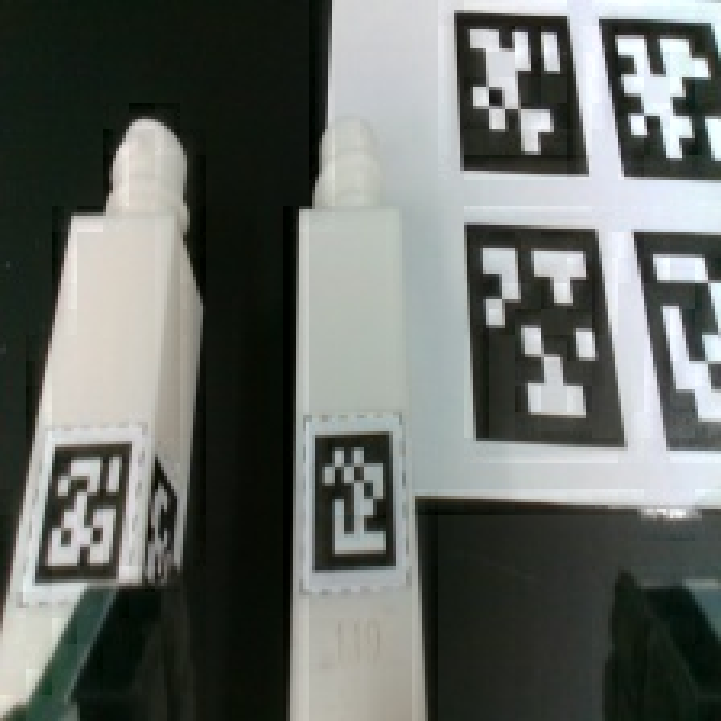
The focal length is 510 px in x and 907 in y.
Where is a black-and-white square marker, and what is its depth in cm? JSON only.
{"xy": [516, 85], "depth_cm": 20.4}
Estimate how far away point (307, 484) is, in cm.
12.5
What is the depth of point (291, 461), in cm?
15.9
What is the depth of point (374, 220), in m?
0.147
